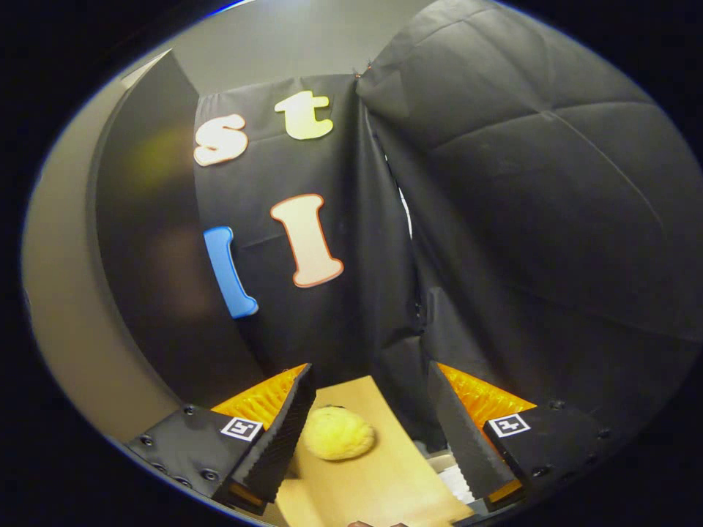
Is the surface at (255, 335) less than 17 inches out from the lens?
no
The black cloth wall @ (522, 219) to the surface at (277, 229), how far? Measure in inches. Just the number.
25.6
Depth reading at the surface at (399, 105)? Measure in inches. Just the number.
20.8
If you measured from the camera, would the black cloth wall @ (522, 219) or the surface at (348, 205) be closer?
black cloth wall @ (522, 219)
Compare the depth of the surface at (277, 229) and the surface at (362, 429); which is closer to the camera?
surface at (362, 429)
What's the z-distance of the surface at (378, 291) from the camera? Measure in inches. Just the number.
31.4
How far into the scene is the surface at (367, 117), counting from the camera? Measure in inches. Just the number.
28.5
